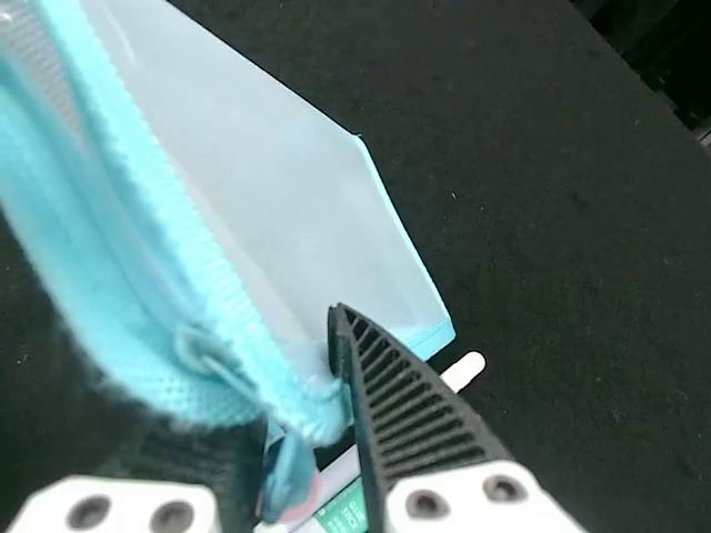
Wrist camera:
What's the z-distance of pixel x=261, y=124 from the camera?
271 mm

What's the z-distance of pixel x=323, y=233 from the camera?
250 mm

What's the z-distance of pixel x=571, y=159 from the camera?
334 mm

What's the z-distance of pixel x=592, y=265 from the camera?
310 mm

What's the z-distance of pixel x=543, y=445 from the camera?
266 mm

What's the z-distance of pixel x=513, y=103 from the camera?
340 mm

